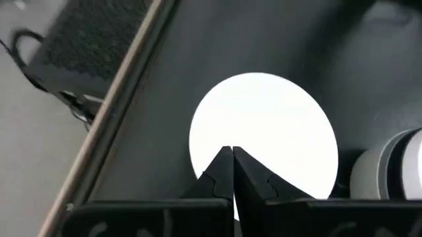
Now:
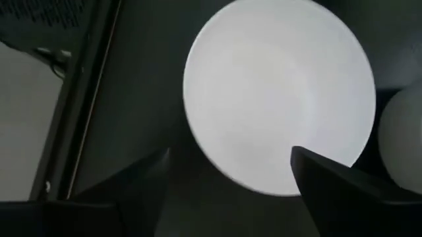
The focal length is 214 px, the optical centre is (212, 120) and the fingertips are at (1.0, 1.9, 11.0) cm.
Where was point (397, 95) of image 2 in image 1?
[364, 153]
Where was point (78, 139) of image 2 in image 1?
[95, 178]
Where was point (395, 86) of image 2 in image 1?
[364, 146]
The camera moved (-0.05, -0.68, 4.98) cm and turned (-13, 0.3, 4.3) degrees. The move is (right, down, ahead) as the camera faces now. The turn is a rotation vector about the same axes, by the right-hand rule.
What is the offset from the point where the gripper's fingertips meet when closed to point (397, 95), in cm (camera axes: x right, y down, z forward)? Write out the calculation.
Same point in image 1: (364, 153)
Lens distortion: small
Without the rotation = (364, 153) rotated by (13, -0.3, -4.3) degrees = (362, 93)
Shift in x = 362 − 397 = -35 px
Pixels from centre = 362 − 212 = 150 px
Depth = (focal length × move right − pixels from centre × move ahead) / shift = (214 × (-0.05) − 150 × 4.98) / (-35) = (-10.7 − 747) / (-35) = -757.7 / (-35) = 21.6 cm
Right of the camera ≈ 18.9 cm
Down from the camera ≈ -2.6 cm
From the fingertips = (right, down, depth) − fingertips = (18.9, -2.6, 21.6) − (1.0, 1.9, 11.0) = (17.9, -4.5, 10.6) cm
Between the fingers? no
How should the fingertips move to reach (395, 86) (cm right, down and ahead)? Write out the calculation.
Same point in image 1: (364, 146)
Lens distortion: small
Without the rotation = (364, 146) rotated by (13, -0.3, -4.3) degrees = (363, 86)
Shift in x = 363 − 395 = -32 px
Pixels from centre = 363 − 212 = 151 px
Depth = (focal length × move right − pixels from centre × move ahead) / shift = (214 × (-0.05) − 151 × 4.98) / (-32) = (-10.7 − 751.98) / (-32) = -762.68 / (-32) = 23.8 cm
Right of the camera ≈ 20.7 cm
Down from the camera ≈ -3.8 cm
From the fingertips = (right, down, depth) − fingertips = (20.7, -3.8, 23.8) − (1.0, 1.9, 11.0) = (19.7, -5.7, 12.8) cm
Between the fingers? no
